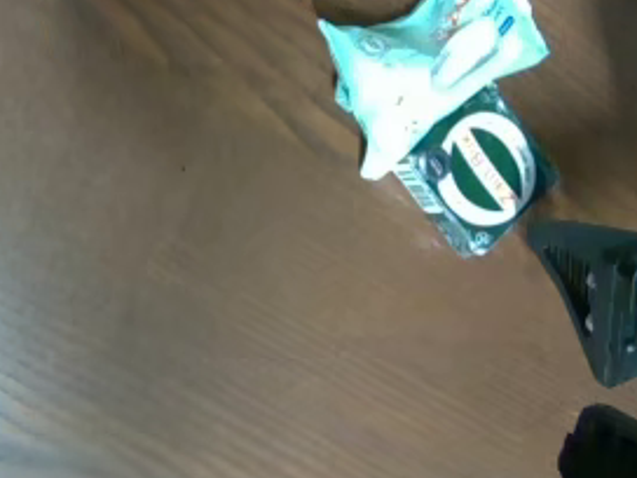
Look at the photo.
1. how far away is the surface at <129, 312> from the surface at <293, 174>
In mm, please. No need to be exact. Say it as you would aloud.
one hundred four millimetres
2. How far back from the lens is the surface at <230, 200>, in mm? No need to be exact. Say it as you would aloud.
three hundred sixty-seven millimetres
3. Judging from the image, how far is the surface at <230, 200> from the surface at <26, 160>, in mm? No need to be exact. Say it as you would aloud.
ninety-eight millimetres
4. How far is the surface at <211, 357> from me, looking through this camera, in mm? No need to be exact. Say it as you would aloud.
three hundred sixty-nine millimetres
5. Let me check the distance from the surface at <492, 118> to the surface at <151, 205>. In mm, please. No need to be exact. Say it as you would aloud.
one hundred seventy-five millimetres
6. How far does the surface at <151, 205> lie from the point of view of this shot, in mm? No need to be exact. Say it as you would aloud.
three hundred fifty-two millimetres
